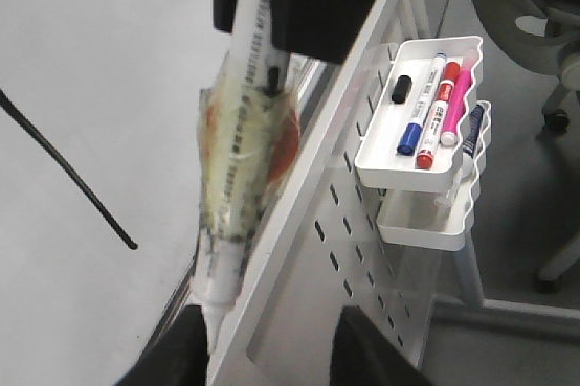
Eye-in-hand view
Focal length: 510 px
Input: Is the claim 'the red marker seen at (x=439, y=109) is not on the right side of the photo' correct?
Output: no
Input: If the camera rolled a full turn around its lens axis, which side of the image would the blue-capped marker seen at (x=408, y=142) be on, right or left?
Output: right
